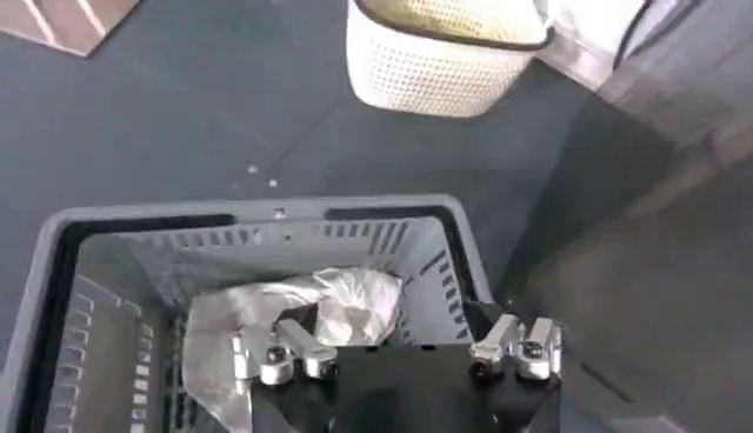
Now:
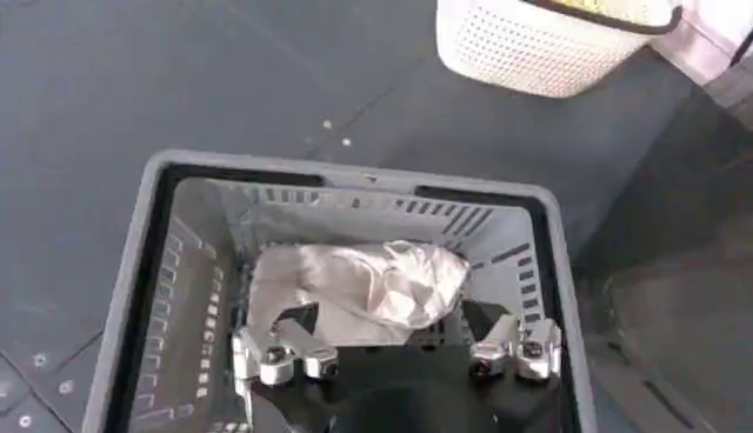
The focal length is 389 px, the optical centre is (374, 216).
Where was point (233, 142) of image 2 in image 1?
[157, 199]
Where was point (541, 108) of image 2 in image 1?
[456, 128]
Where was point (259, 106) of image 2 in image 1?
[181, 160]
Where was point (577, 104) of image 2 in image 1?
[487, 120]
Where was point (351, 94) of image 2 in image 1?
[273, 137]
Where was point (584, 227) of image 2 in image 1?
[512, 233]
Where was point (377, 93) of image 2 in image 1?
[298, 133]
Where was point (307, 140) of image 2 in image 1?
[233, 187]
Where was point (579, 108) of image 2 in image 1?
[491, 124]
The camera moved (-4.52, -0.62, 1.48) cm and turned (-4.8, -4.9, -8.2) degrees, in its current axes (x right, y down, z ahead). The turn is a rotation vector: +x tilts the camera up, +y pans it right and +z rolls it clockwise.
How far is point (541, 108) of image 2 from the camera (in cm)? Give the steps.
Match in image 1: (456, 128)
Lens distortion: small
With the camera's turn undone = (456, 128) rotated by (4.8, 4.9, 8.2) degrees = (508, 106)
Disparity in x = 508 - 541 = -33 px
Pixels from centre = 508 - 374 = 134 px
Depth = (focal length * move right - pixels from centre * move ahead) / disparity = (389 * (-4.52) - 134 * 1.48) / (-33) = (-1758.28 - 198.32) / (-33) = -1956.6 / (-33) = 59.3 cm
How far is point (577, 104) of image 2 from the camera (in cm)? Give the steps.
Match in image 1: (487, 120)
Lens distortion: small
With the camera's turn undone = (487, 120) rotated by (4.8, 4.9, 8.2) degrees = (543, 102)
Disparity in x = 543 - 577 = -34 px
Pixels from centre = 543 - 374 = 169 px
Depth = (focal length * move right - pixels from centre * move ahead) / disparity = (389 * (-4.52) - 169 * 1.48) / (-34) = (-1758.28 - 250.12) / (-34) = -2008.4 / (-34) = 59.1 cm
